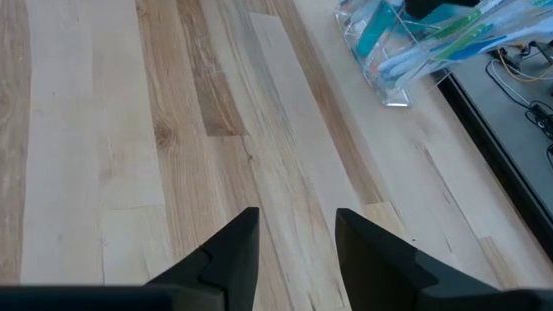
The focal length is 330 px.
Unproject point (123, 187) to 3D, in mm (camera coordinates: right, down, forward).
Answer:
(-112, 24, 234)

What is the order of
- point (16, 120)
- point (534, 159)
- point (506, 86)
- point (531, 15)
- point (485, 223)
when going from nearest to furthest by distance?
1. point (16, 120)
2. point (531, 15)
3. point (485, 223)
4. point (534, 159)
5. point (506, 86)

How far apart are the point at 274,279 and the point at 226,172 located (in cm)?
9.4

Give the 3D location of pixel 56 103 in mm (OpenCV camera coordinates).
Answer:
(-173, -41, 249)

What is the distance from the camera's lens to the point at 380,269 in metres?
0.072

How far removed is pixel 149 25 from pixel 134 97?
9.9 centimetres

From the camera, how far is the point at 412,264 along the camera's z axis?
0.067 meters

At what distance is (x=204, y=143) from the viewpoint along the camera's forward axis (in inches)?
11.05

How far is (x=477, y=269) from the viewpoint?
0.320 meters

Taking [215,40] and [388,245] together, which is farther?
[215,40]

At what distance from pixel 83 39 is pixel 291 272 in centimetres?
27.5

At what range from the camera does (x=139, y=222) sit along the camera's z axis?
0.738ft

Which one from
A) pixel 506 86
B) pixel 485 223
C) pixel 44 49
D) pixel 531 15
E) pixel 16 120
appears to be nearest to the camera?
pixel 16 120

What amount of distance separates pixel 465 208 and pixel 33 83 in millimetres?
433

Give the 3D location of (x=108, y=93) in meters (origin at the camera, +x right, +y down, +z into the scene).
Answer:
(-0.143, -0.052, 0.272)

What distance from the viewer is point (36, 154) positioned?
22.3 cm

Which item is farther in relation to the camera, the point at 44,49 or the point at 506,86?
the point at 506,86

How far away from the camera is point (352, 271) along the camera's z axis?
88mm

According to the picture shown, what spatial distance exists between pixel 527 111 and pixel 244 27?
3.112 m

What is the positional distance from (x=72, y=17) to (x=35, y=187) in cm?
17.7

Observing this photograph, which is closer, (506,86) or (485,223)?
(485,223)

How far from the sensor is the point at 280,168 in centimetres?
29.6

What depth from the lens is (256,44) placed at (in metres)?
0.380
